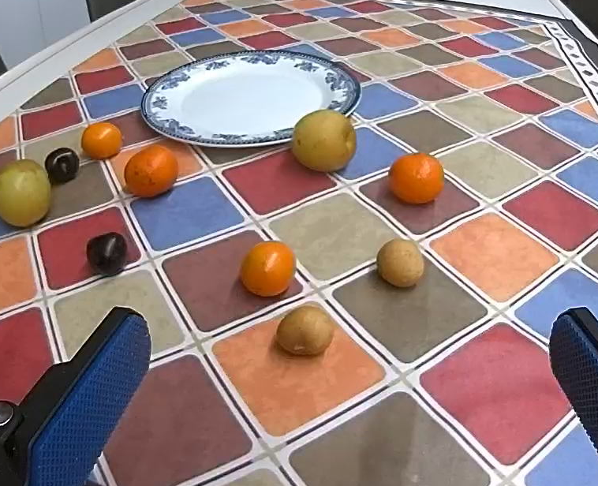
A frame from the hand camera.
Is pixel (257, 115) less than 30 in from the camera?
A. Yes
B. No

A

Which is closer to the camera if you compare pixel (478, 46) and pixel (142, 420)?
A. pixel (478, 46)
B. pixel (142, 420)

B

Next: pixel (213, 155) or pixel (112, 251), which is closer to the camera?
A. pixel (213, 155)
B. pixel (112, 251)

B

